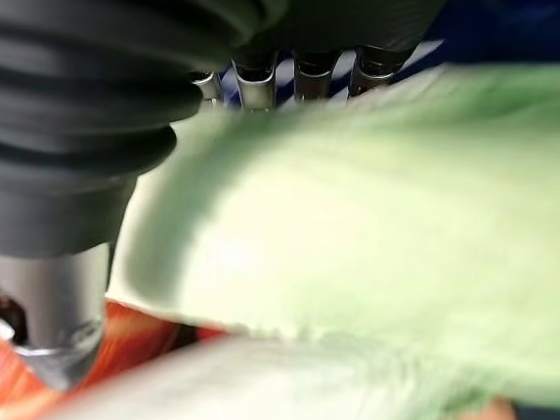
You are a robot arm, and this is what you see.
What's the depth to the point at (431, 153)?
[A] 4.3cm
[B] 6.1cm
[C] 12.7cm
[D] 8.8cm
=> [D]
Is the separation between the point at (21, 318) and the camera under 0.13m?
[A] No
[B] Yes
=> [B]
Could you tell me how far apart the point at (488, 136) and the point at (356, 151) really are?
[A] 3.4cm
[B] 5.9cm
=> [A]
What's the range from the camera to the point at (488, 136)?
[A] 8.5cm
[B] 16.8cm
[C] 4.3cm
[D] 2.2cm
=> [A]
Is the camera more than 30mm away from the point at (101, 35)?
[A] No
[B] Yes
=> [B]
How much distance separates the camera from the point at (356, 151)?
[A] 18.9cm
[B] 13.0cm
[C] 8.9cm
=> [C]
